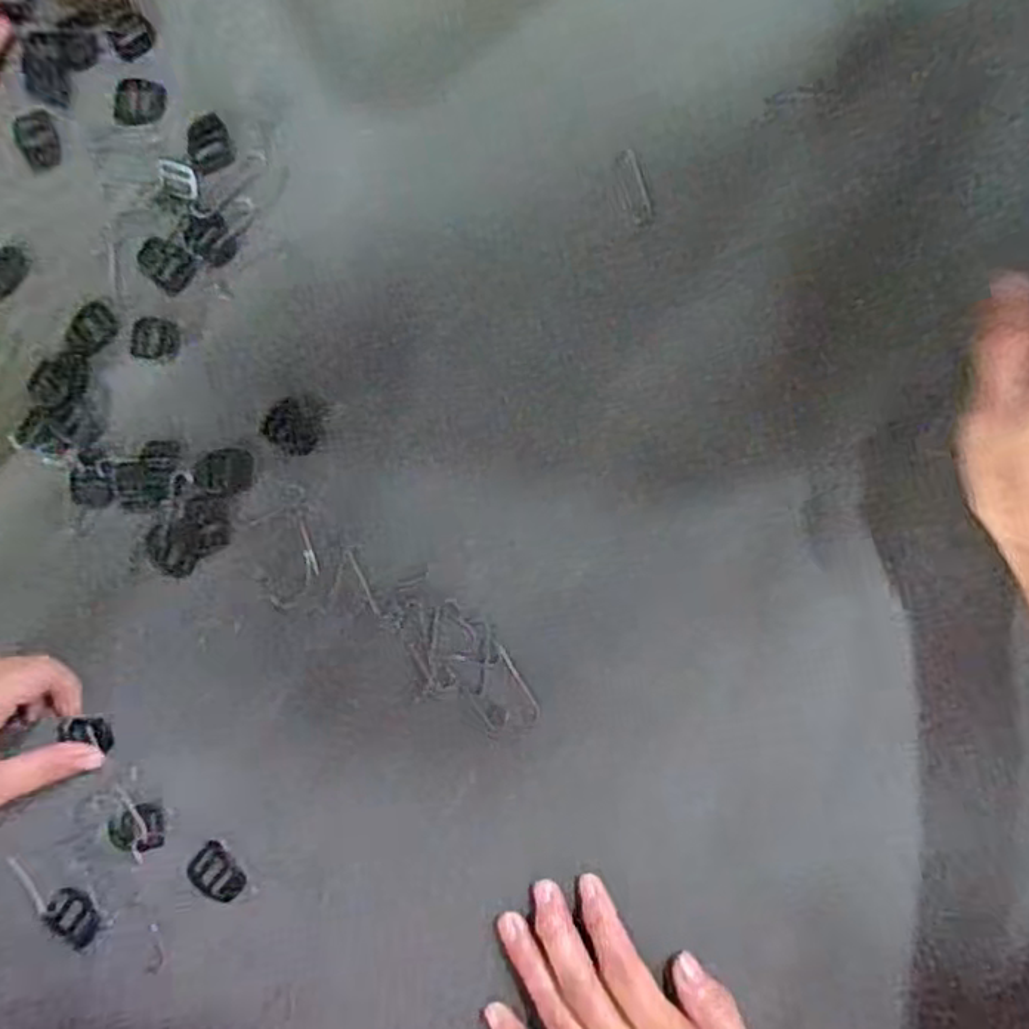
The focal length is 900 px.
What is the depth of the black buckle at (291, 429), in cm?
44.7
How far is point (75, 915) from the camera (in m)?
0.443
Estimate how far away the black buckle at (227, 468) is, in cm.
45.4
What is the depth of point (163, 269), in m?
0.460
